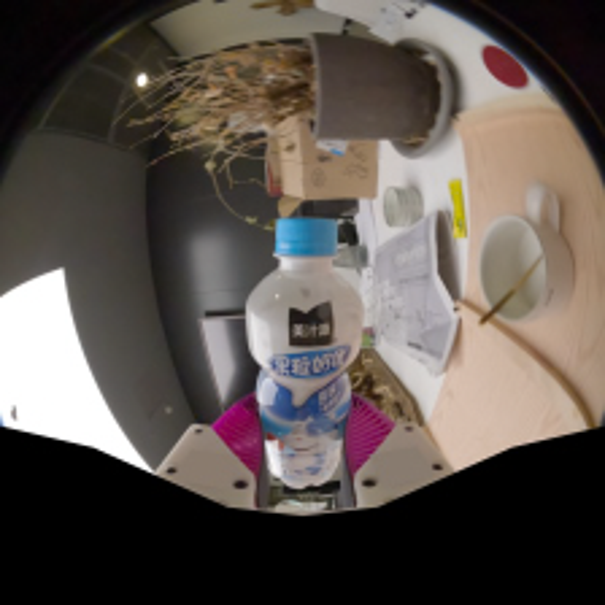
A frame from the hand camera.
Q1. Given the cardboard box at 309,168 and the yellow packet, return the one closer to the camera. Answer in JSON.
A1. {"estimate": "yellow packet"}

